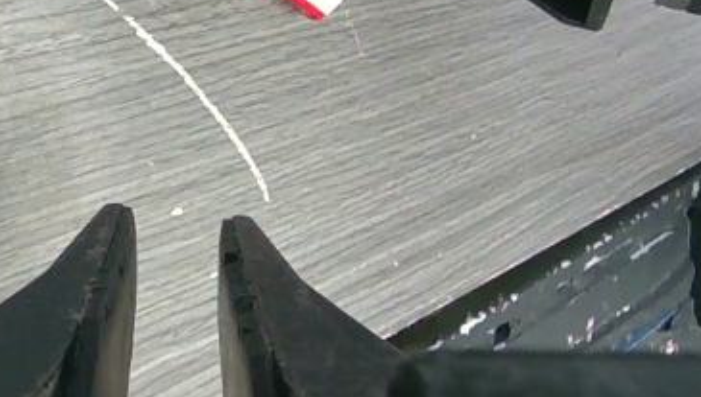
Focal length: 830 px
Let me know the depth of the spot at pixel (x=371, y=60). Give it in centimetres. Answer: Approximately 24.9 cm
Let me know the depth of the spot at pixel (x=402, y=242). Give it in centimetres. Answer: Approximately 28.0 cm
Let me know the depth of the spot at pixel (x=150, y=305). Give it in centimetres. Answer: Approximately 20.8 cm
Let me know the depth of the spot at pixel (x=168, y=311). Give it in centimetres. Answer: Approximately 21.3 cm
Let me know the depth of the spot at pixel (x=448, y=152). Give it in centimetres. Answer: Approximately 28.8 cm
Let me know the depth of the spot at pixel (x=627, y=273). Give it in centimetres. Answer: Approximately 40.8 cm
